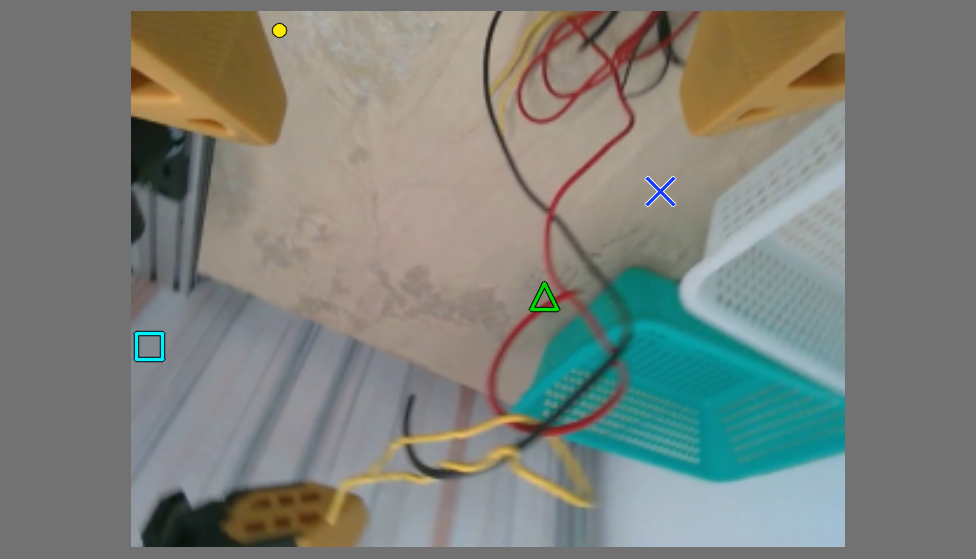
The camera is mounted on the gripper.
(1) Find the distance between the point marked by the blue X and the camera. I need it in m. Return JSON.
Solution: {"answer_m": 0.385}
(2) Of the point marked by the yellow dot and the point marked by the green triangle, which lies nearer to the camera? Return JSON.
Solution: {"answer": "point marked by the yellow dot"}
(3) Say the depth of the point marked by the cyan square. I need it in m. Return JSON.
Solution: {"answer_m": 0.573}
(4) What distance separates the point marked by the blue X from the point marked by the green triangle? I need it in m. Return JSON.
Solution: {"answer_m": 0.186}
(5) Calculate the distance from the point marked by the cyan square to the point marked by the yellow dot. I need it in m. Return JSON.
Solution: {"answer_m": 0.474}
